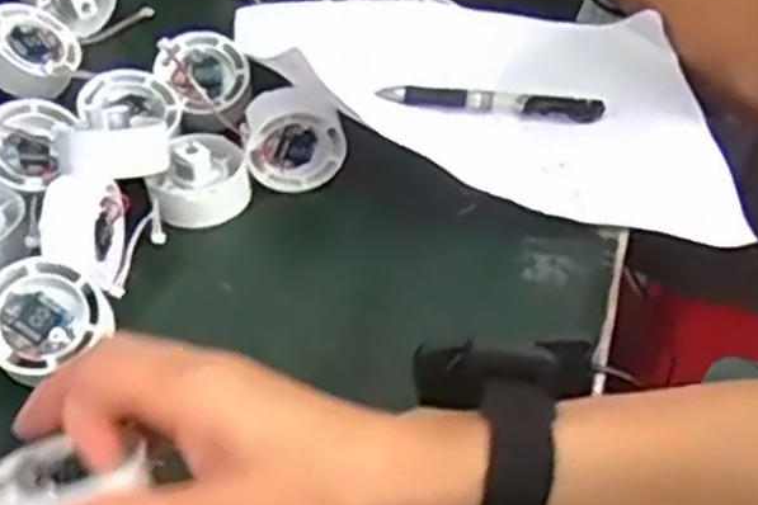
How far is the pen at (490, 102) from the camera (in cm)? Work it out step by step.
Edge pixels: (378, 91), (604, 113)
True span parallel to the image plane ≈ 14.1 cm
Apparent span = √((604 − 378)² + (113 − 91)²) = 227 px
Focal length ≈ 1000 px
Distance from the camera = focal length × true span ÷ apparent span = 1000 × 14.1 ÷ 227 = 62.1 cm
